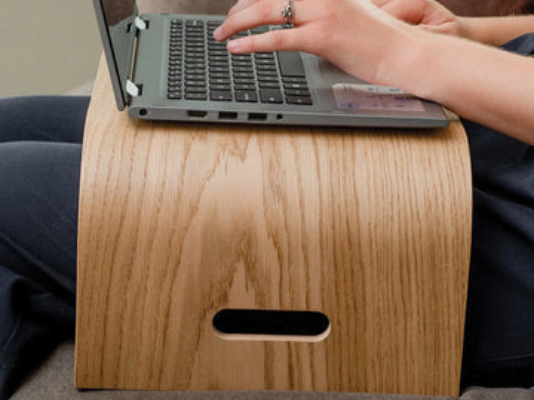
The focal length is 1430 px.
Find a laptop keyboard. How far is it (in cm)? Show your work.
Location: (229, 70)
Endpoints: (169, 54), (309, 91)
Span in pixels = √((309 − 169)² + (91 − 54)²) = 145 px
Real span ≈ 10.1 cm
Depth = focal length × real span / span in pixels = 1430 × 10.1 / 145 = 99.6 cm
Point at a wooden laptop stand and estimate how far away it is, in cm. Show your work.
Location: (269, 257)
Endpoints: (79, 248), (467, 265)
Span in pixels = √((467 − 79)² + (265 − 248)²) = 388 px
Real span ≈ 24.5 cm
Depth = focal length × real span / span in pixels = 1430 × 24.5 / 388 = 90.3 cm
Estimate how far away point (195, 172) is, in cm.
89.2
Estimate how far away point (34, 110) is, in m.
1.188
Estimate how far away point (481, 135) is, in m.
1.027
